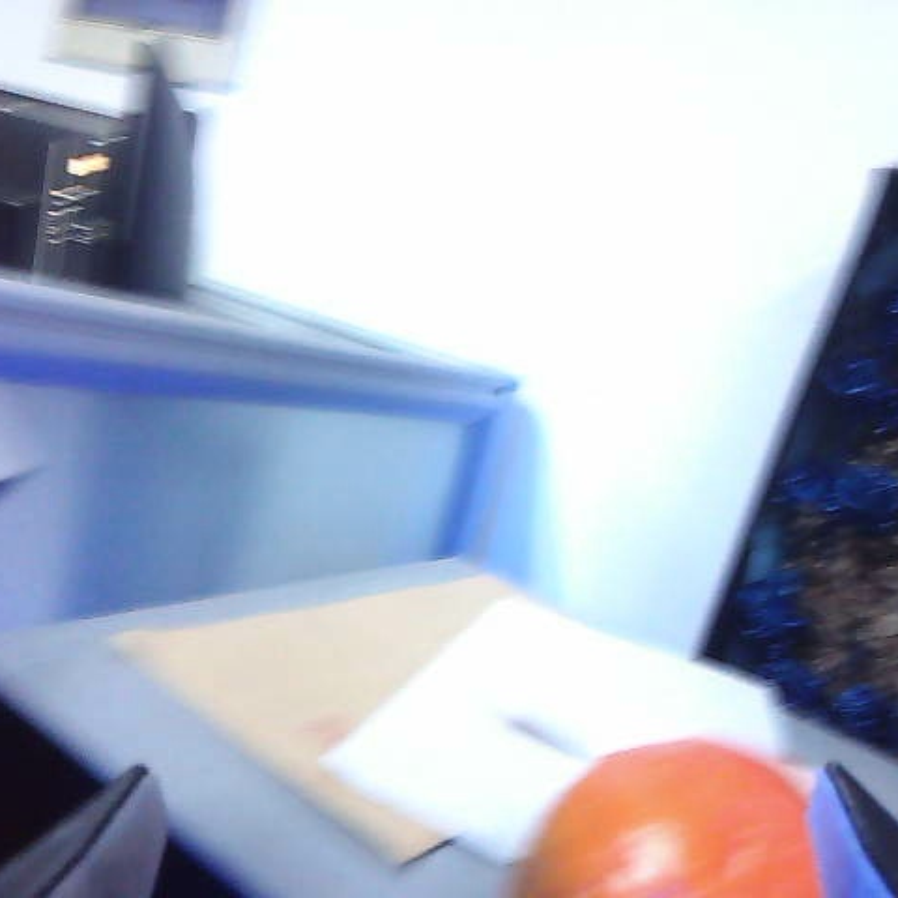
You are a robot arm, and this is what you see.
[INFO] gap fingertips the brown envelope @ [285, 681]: 23.3 cm
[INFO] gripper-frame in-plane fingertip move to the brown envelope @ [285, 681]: 9.5 cm left / 14.9 cm down
